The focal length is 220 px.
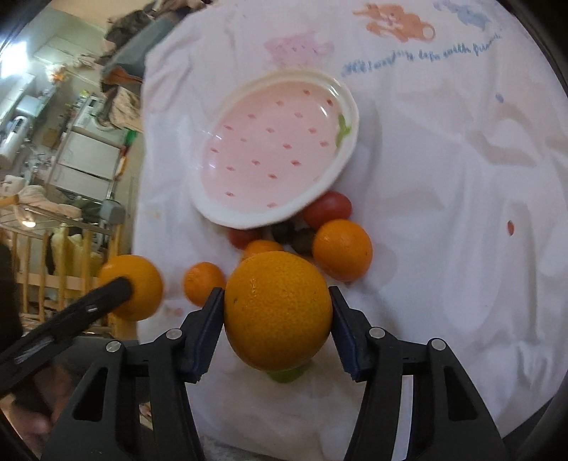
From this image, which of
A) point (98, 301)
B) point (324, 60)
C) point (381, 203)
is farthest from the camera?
point (324, 60)

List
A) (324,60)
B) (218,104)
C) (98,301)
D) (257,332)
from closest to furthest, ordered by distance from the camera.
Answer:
(257,332), (98,301), (324,60), (218,104)

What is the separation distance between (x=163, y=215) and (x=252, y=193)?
127 millimetres

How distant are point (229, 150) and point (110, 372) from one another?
0.840 ft

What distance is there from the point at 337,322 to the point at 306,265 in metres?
0.031

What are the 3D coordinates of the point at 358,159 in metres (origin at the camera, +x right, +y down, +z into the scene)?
(0.069, -0.064, 0.166)

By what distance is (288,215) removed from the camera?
0.549ft

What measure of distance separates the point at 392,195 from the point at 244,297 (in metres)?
0.127

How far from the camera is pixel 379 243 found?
5.69 inches

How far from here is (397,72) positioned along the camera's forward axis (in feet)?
0.503

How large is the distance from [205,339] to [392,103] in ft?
0.726

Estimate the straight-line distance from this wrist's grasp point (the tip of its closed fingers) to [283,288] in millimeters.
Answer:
38

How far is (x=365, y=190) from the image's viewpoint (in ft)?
0.521

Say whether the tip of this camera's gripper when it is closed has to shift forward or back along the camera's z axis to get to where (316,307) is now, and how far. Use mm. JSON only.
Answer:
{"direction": "back", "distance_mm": 37}

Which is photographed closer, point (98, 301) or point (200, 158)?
point (98, 301)

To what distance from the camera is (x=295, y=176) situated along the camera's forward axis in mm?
202

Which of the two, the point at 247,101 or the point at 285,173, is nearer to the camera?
the point at 285,173

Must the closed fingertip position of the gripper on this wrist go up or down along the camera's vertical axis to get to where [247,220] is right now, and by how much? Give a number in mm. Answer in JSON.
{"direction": "up", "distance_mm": 50}

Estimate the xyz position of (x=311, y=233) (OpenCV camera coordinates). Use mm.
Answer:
(28, -2, 170)

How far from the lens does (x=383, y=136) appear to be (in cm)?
15.2

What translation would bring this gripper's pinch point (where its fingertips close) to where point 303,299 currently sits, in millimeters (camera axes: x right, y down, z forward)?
(11, -9, -38)

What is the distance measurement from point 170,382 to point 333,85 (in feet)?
0.831

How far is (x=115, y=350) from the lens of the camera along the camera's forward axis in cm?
5.8

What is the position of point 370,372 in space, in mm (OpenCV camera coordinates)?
(33, 48, 61)

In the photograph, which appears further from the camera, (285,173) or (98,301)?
(285,173)

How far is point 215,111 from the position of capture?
9.90 inches

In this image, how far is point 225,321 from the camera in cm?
10.3
